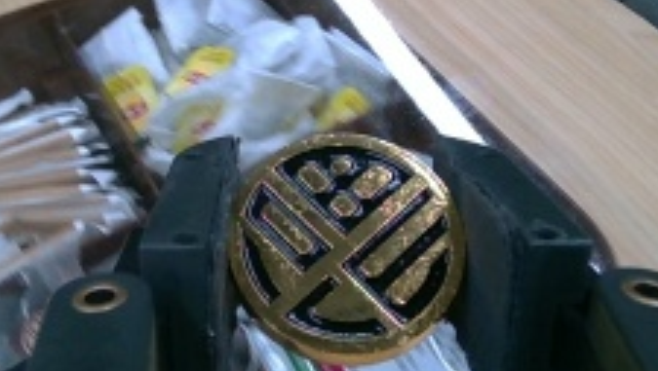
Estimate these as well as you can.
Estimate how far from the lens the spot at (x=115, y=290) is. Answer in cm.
6.8 cm.
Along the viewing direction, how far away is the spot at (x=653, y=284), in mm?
72 mm.
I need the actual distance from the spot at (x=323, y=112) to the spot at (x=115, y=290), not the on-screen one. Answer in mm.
223 mm.
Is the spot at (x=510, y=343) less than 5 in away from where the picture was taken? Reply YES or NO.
YES.
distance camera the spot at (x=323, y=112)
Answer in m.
0.285 m.
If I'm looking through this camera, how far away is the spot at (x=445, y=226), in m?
0.086 m.
